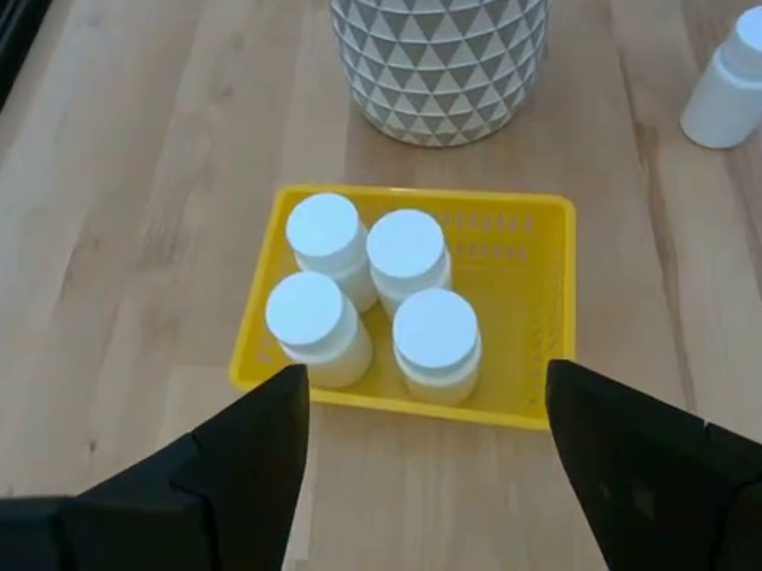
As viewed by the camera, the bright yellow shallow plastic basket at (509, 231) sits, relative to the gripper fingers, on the right.
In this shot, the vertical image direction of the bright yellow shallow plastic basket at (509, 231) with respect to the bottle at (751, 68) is down.
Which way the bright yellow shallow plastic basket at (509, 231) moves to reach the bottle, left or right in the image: right.
